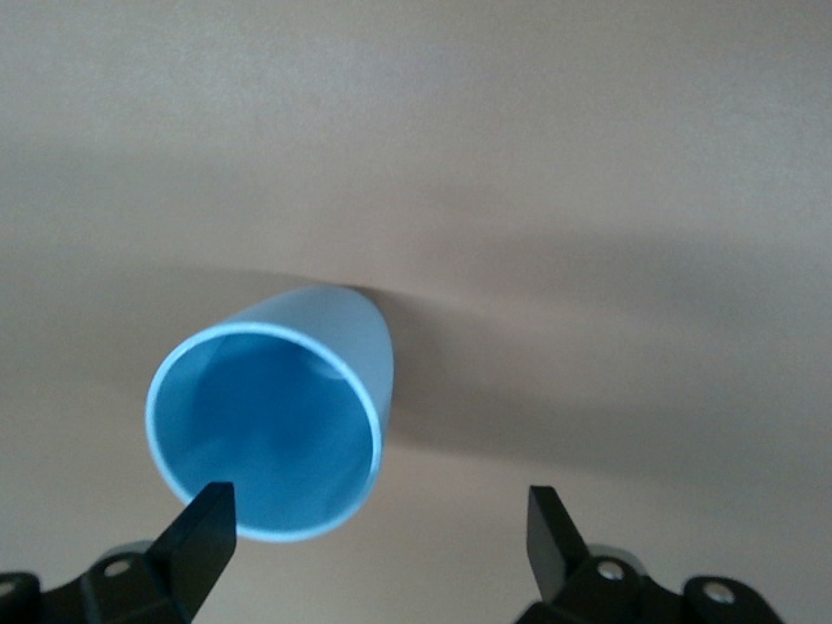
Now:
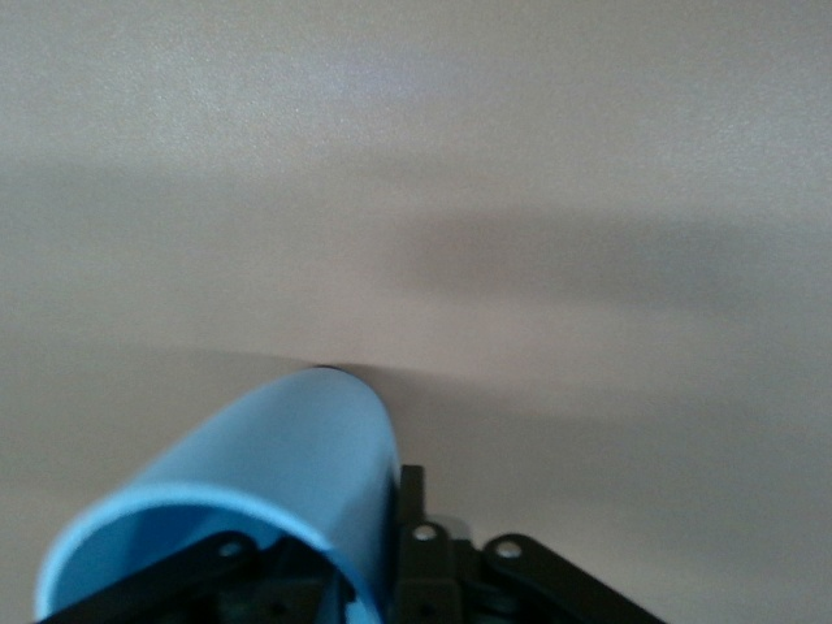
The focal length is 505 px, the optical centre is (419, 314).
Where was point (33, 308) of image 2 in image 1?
[91, 223]
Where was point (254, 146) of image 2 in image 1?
[280, 102]
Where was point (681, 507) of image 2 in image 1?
[604, 422]
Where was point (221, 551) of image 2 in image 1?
on the gripper
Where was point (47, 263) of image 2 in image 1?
[106, 186]
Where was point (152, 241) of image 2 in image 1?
[193, 174]
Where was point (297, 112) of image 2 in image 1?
[316, 77]
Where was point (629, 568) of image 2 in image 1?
[560, 471]
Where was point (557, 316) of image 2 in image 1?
[511, 256]
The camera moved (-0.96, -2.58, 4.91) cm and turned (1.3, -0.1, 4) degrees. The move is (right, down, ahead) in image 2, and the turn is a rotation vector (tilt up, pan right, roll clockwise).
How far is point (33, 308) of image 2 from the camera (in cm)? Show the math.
Same point in image 1: (91, 223)
Lens distortion: small
Corrected for the turn = (91, 223) rotated by (-1.3, 0.1, -4) degrees = (88, 258)
Disparity in x = 88 - 33 = 55 px
Pixels from centre = 88 - 419 = -331 px
Depth = (focal length * move right - pixels from centre * move ahead) / disparity = (505 * (-0.96) - (-331) * 4.91) / 55 = (-484.8 - (-1625.21)) / 55 = 1140.41 / 55 = 20.7 cm
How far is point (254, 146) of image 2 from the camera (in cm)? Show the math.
Same point in image 1: (280, 102)
Lens distortion: small
Corrected for the turn = (280, 102) rotated by (-1.3, 0.1, -4) degrees = (268, 125)
Disparity in y = 125 - 146 = -21 px
Pixels from centre = 125 - 314 = -189 px
Depth = (focal length * move down - pixels from centre * move ahead) / disparity = (505 * (-2.58) - (-189) * 4.91) / (-21) = (-1302.9 - (-927.99)) / (-21) = -374.91 / (-21) = 17.9 cm
